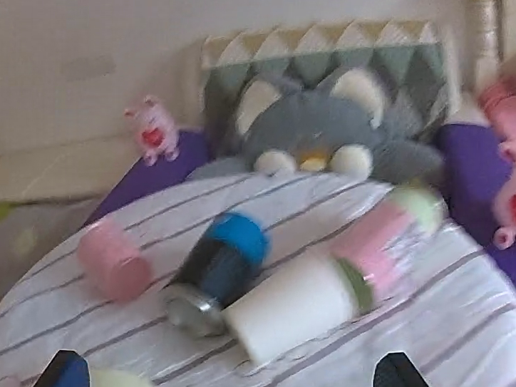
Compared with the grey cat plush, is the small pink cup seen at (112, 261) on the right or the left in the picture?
left
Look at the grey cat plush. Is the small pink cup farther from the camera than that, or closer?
closer
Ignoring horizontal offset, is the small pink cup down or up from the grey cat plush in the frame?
down
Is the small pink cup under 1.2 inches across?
no
